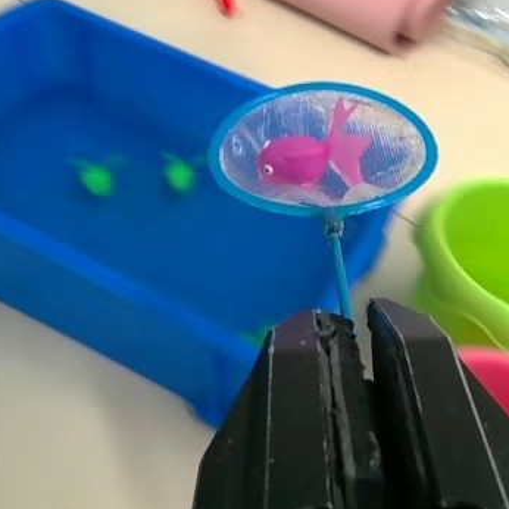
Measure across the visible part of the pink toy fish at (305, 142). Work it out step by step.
Real size ~ 3.7 cm
Endpoints: (267, 142), (369, 142)
Apparent size = 369 - 267 = 102 px
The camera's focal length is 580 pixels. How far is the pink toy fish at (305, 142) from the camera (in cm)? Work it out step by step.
Depth = focal length * real size / apparent size = 580 * 3.7 / 102 = 21.0 cm
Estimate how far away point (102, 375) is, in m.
0.301
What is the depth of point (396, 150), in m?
0.203
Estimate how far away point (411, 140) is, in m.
0.204
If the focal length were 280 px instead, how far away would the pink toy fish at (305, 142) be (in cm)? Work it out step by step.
Depth = focal length * real size / apparent size = 280 * 3.7 / 102 = 10.2 cm
